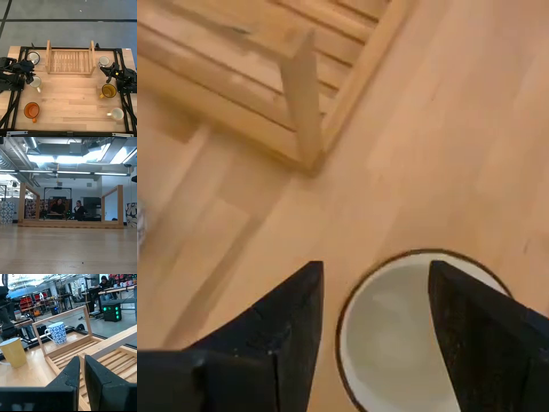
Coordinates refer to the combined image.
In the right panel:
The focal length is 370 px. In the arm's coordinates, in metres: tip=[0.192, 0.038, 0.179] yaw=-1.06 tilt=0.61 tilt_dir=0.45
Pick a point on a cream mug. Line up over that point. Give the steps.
Cream mug: at (406, 332)
Where the gripper would land: (343, 296)
Error right in the picture ≈ 0.051 m
Error up in the picture ≈ -0.028 m
Picture right, in the arm's axes = (cos(yaw), sin(yaw)) = (cos(-1.06), sin(-1.06)) = (0.489, -0.872)
Picture up, in the arm's axes = (-sin(yaw), cos(yaw)) = (0.872, 0.489)
Move = error right × picture right + error up × picture up = 0.051 × (0.489, -0.872) + (-0.028) × (0.872, 0.489) = (0.001, -0.058) m
Target = tip + move = (0.192, 0.038) + (0.001, -0.058) = (0.193, -0.020) m
Distance to move = √(0.001² + (-0.058)²) = 0.058 m
Already lined up (within 0.02 m)? 0.058 ≥ 0.02, so no
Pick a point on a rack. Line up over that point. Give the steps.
Rack: at (257, 68)
Where the gripper would land: (343, 296)
Error right in the picture ≈ -0.078 m
Error up in the picture ≈ 0.197 m
Picture right, in the arm's axes = (cos(yaw), sin(yaw)) = (cos(-1.06), sin(-1.06)) = (0.489, -0.872)
Picture up, in the arm's axes = (-sin(yaw), cos(yaw)) = (0.872, 0.489)
Move = error right × picture right + error up × picture up = -0.078 × (0.489, -0.872) + 0.197 × (0.872, 0.489) = (0.134, 0.164) m
Target = tip + move = (0.192, 0.038) + (0.134, 0.164) = (0.326, 0.202) m
Distance to move = √(0.134² + 0.164²) = 0.212 m
Already lined up (within 0.02 m)? 0.212 ≥ 0.02, so no
